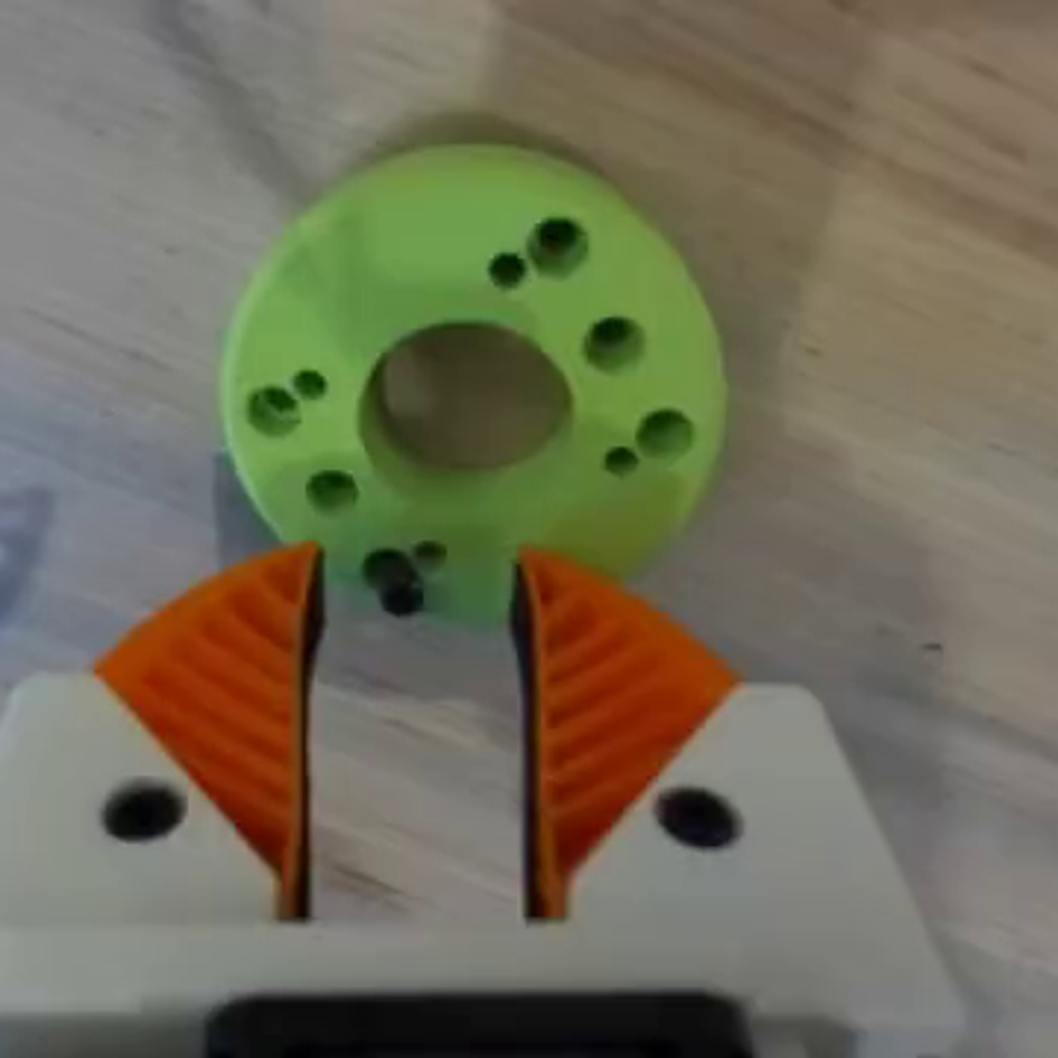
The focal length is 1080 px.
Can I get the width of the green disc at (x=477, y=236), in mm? approximately 90 millimetres
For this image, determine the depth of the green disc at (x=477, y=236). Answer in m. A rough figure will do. approximately 0.17 metres
